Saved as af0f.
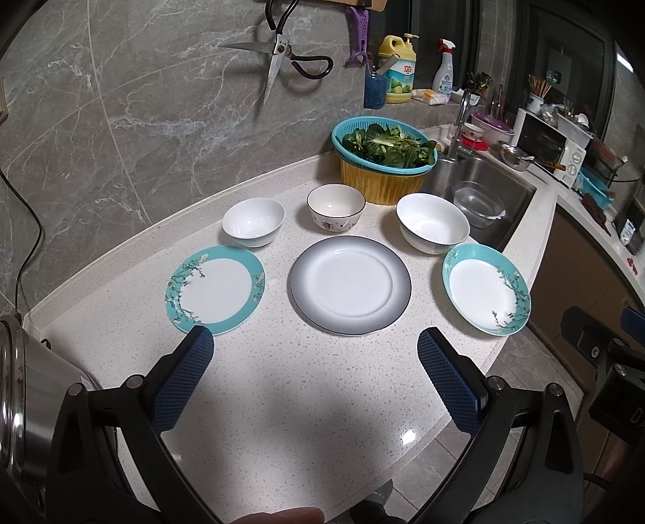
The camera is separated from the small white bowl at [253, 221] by 0.58 meters.
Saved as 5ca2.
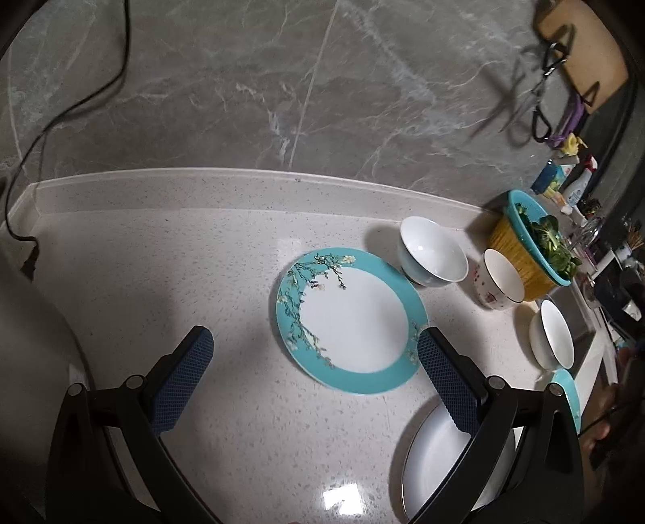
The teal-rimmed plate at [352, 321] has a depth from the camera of 0.32 meters.
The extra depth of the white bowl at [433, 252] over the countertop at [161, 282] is 0.16 meters.
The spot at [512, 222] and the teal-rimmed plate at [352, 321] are 0.49 meters apart.
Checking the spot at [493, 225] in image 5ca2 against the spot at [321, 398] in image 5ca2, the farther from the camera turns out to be the spot at [493, 225] in image 5ca2.
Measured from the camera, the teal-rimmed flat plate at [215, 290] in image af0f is 0.48 meters away.
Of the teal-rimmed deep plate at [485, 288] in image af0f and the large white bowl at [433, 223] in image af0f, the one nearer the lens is the teal-rimmed deep plate.
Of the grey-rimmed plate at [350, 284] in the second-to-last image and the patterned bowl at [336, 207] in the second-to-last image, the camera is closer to the grey-rimmed plate.
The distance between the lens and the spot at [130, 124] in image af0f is 0.34 meters.
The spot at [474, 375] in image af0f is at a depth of 0.07 meters.
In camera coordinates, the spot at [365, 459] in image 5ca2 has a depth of 0.22 meters.
